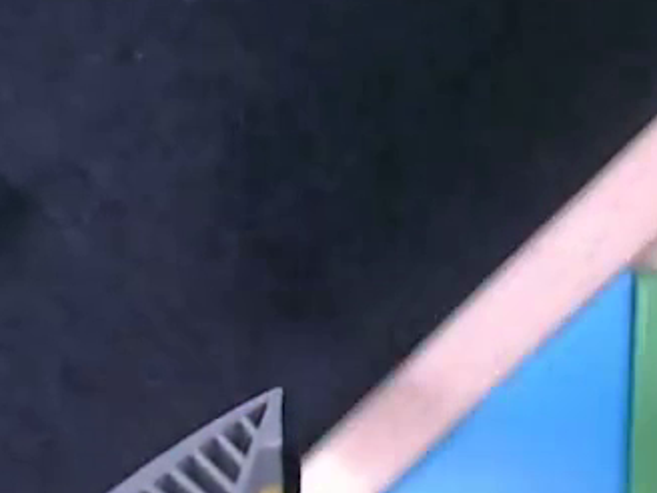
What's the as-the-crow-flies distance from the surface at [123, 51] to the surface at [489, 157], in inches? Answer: Approx. 2.2 in.
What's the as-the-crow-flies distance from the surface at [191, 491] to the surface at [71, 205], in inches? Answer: Approx. 2.1 in.
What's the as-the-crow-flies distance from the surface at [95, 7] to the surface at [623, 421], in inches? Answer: Approx. 3.8 in.
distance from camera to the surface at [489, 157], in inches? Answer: Approx. 5.0 in.
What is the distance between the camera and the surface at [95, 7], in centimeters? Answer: Approx. 13.4 cm.
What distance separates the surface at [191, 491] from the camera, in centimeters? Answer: Approx. 10.4 cm.
